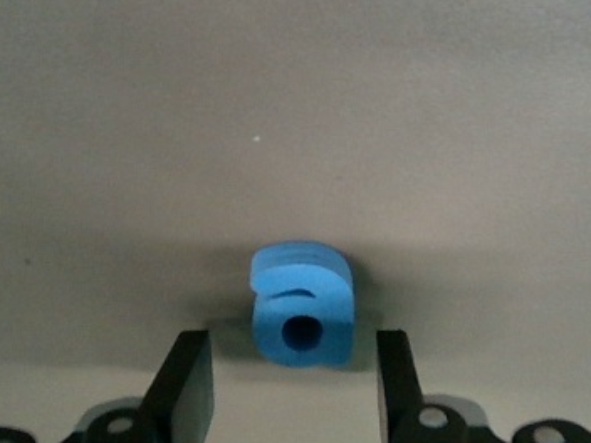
Question: Quick check: width of the small blue letter seen at x=301, y=281? Measure in centimetres. Leave out the unit.
Answer: 2.2

Question: For this image, determine the depth of the small blue letter seen at x=301, y=281. Measure in centimetres. Leave out the unit.
Answer: 14.2

